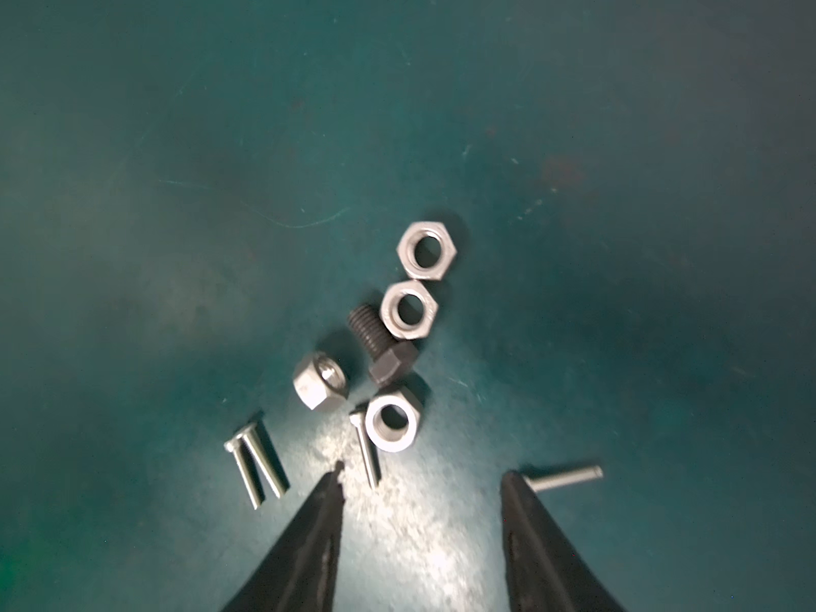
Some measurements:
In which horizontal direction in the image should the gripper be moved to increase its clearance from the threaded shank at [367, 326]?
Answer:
right
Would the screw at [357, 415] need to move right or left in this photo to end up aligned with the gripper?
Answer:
right
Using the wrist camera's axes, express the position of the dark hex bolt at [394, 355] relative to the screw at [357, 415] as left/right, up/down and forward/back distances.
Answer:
1 inch right, then 1 inch up, then 1 inch back
